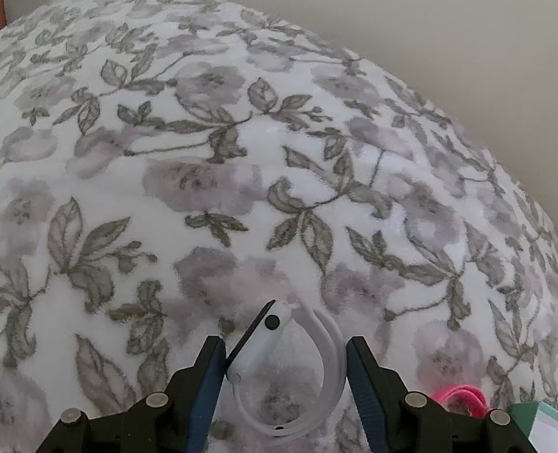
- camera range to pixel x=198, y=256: 16.3 cm.
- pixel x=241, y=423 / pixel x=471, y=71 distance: 43.2 cm.
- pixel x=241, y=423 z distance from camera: 12.6 cm.
